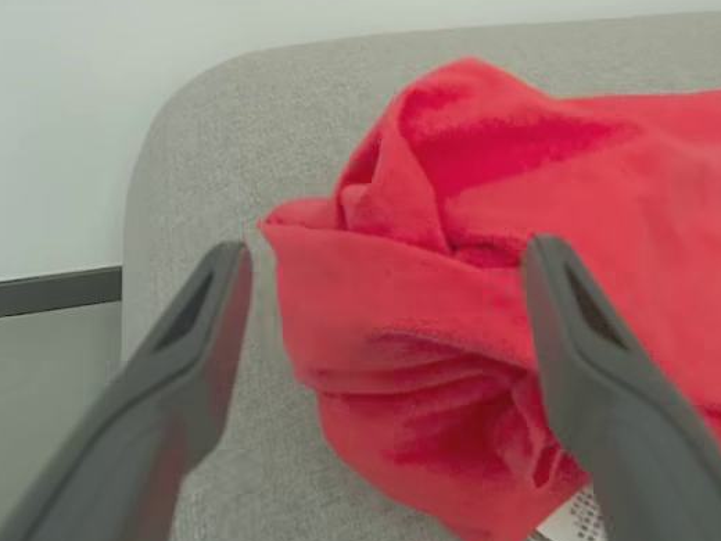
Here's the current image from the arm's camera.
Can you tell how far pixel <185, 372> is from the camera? ~3.3 inches.
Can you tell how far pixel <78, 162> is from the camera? ~23.3 inches.
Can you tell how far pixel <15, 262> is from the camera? ~26.1 inches.
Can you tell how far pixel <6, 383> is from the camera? ~23.1 inches.
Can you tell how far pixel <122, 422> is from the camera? ~3.0 inches.
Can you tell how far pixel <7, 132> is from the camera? ~21.9 inches.
